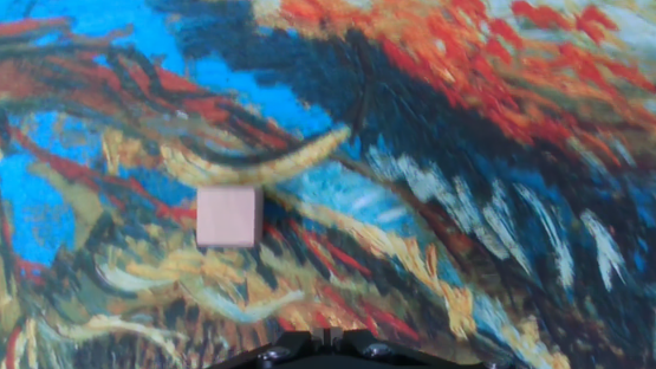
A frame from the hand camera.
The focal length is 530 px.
The spot at [290, 266] appears at a camera distance of 30.3 cm.
Straight-line distance, the spot at [651, 46] to the spot at [608, 84]: 3.1 cm.
Looking through the camera, the spot at [245, 318] is about 30.6 cm away.
The distance between the camera and the spot at [251, 52] comes out to 29.5 cm.
The distance from the camera to the spot at [96, 1] is 29.3 cm.
Straight-line distance, the spot at [290, 266] to the spot at [245, 318]: 4.0 cm.
